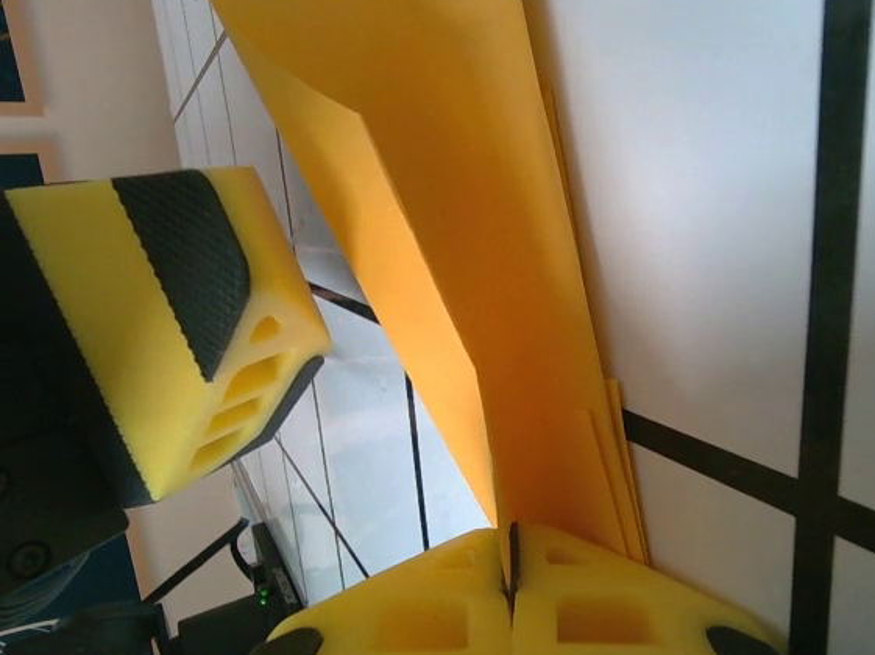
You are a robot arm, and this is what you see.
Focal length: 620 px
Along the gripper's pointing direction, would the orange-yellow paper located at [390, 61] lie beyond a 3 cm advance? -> Nope
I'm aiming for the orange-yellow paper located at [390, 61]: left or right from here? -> Left
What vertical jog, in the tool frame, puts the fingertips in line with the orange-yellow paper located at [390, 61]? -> 6.8 cm up
